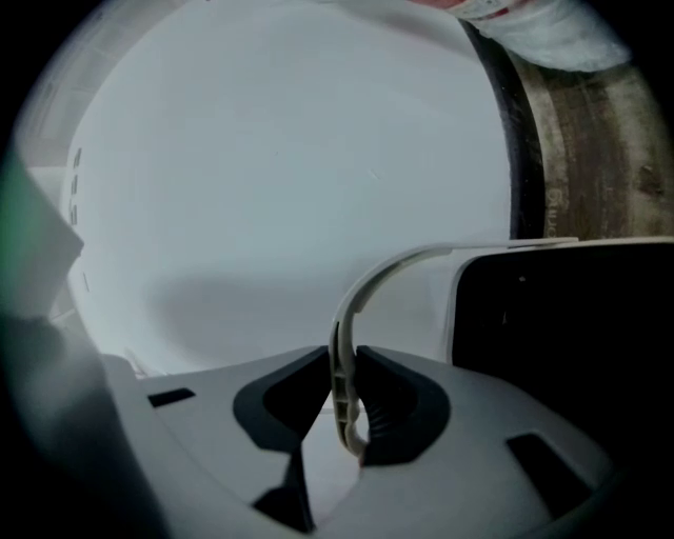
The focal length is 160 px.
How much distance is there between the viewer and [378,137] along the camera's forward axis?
0.129 metres

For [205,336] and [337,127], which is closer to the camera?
[337,127]

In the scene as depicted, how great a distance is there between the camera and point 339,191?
14.1 cm

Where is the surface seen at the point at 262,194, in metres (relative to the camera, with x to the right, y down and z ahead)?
(-0.079, -0.073, 0.141)

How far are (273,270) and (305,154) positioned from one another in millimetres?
120

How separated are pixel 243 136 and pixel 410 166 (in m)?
0.183

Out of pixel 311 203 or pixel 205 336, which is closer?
pixel 311 203

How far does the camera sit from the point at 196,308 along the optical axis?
172 millimetres

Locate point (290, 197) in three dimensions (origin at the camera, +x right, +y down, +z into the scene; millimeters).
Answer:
(-50, -68, 142)

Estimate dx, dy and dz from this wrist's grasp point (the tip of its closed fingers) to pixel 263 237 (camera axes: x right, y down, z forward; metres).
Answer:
(-0.073, -0.084, 0.044)

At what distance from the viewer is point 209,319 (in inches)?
6.87

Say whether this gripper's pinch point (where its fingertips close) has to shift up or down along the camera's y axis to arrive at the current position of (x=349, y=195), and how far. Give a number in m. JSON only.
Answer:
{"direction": "up", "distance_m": 0.120}

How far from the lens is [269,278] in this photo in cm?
16.0

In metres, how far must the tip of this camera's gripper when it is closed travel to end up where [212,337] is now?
0.200

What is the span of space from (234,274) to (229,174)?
0.111m

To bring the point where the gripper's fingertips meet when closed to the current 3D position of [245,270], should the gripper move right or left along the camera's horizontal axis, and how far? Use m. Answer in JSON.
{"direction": "left", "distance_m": 0.098}

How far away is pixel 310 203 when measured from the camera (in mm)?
144

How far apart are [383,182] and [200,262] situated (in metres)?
0.225

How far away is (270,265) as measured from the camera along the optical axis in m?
0.157

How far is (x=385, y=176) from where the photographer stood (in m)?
0.137

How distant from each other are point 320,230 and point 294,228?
0.026m

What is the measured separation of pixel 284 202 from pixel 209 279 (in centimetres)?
13.3

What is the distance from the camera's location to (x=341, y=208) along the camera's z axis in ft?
0.472

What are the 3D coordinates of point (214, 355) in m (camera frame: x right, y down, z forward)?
(-0.196, 0.135, 0.187)
